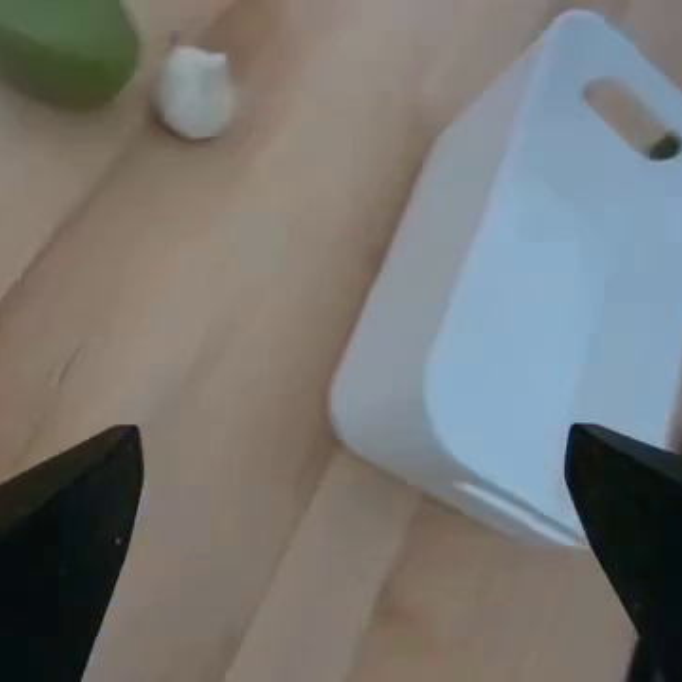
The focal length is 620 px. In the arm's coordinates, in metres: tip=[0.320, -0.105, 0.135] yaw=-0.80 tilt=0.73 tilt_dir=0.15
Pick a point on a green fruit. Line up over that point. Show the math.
Green fruit: pixel (55, 44)
Going straight down, the gripper lands at: (165, 471)
Error right in the picture ≈ -0.053 m
Error up in the picture ≈ 0.135 m
Picture right, in the arm's axes = (cos(yaw), sin(yaw)) = (cos(-0.80), sin(-0.80)) = (0.697, -0.717)
Picture up, in the arm's axes = (-sin(yaw), cos(yaw)) = (0.717, 0.697)
Move = error right * picture right + error up * picture up = -0.053 * (0.697, -0.717) + 0.135 * (0.717, 0.697) = (0.060, 0.132) m
New position = tip + move = (0.320, -0.105) + (0.060, 0.132) = (0.380, 0.027) m
Length of the move = sqrt(0.060^2 + 0.132^2) = 0.145 m
Lined up before moving (within 0.02 m)? 0.145 >= 0.02, so no
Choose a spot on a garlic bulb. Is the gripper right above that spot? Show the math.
Garlic bulb: pixel (194, 95)
Going straight down, the gripper lands at: (165, 471)
Error right in the picture ≈ -0.001 m
Error up in the picture ≈ 0.142 m
Picture right, in the arm's axes = (cos(yaw), sin(yaw)) = (cos(-0.80), sin(-0.80)) = (0.697, -0.717)
Picture up, in the arm's axes = (-sin(yaw), cos(yaw)) = (0.717, 0.697)
Move = error right * picture right + error up * picture up = -0.001 * (0.697, -0.717) + 0.142 * (0.717, 0.697) = (0.101, 0.100) m
New position = tip + move = (0.320, -0.105) + (0.101, 0.100) = (0.421, -0.005) m
Length of the move = sqrt(0.101^2 + 0.100^2) = 0.142 m
Lined up (within 0.02 m)? 0.142 >= 0.02, so no
